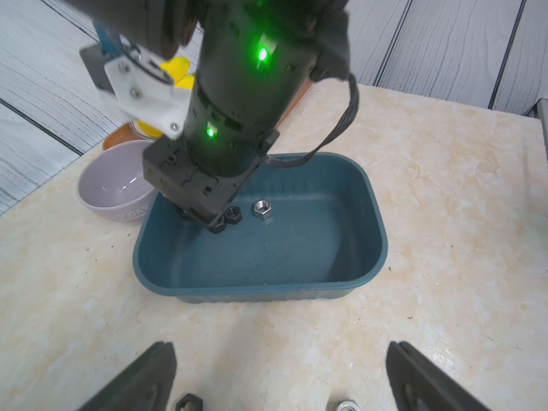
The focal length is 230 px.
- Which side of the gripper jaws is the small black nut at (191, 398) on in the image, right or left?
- Left
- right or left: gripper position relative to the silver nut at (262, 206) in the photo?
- Right
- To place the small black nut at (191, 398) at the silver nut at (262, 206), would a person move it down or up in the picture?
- Up
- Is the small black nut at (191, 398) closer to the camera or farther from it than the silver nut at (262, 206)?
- Closer
